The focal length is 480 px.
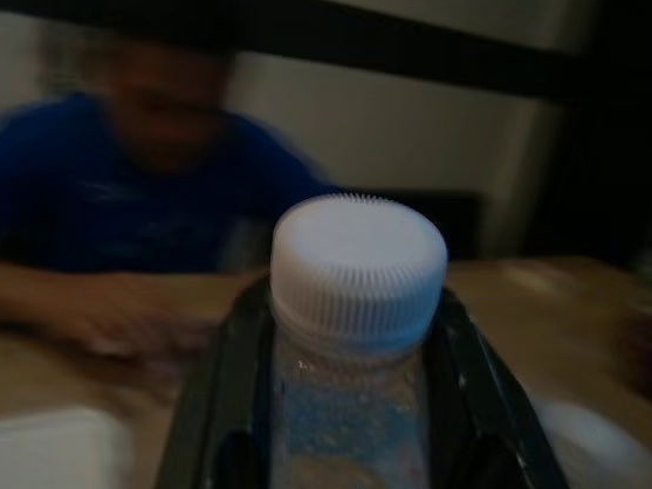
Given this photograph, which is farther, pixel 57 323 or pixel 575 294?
pixel 575 294

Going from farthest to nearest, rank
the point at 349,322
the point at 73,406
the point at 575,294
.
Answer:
the point at 575,294
the point at 73,406
the point at 349,322

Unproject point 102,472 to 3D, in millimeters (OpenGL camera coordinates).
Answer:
(-160, -163, -338)

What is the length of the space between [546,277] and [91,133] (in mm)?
778

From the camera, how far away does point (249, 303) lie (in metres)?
0.08

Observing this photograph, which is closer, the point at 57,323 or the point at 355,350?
the point at 355,350

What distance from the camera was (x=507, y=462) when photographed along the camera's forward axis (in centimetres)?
6.5

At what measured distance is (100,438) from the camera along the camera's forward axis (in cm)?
36.6

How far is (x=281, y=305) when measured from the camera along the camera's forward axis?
75 millimetres

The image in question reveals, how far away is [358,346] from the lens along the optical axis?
71 millimetres

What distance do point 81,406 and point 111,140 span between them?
0.34 metres

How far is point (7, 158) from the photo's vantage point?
0.56m

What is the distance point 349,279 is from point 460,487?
0.04m

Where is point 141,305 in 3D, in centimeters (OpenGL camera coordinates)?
(-16.4, -5.4, -41.9)

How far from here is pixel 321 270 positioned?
68 millimetres

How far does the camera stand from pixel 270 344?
7.8cm

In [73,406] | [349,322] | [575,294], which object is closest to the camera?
[349,322]

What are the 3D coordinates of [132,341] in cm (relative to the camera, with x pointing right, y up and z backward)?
(-16.6, -8.3, -40.7)

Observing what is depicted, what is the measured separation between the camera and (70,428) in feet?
1.21

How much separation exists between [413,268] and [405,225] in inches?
0.48

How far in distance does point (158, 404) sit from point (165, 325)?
0.219 ft

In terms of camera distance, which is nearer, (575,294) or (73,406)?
(73,406)
